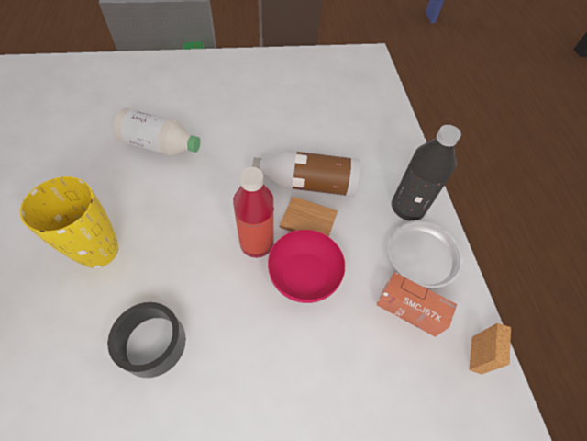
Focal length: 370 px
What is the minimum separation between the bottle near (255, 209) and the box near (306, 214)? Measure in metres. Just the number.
0.020
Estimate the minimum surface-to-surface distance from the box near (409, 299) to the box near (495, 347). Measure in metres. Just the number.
0.049
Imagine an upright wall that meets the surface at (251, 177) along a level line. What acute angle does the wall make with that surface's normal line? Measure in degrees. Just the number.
0
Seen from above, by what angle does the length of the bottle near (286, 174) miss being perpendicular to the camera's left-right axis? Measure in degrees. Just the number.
88
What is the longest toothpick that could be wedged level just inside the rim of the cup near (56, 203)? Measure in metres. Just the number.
0.086
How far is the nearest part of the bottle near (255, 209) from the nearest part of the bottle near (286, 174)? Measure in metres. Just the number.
0.081
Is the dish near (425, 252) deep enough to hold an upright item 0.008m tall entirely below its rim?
Yes
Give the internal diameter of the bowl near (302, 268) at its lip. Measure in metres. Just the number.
0.119
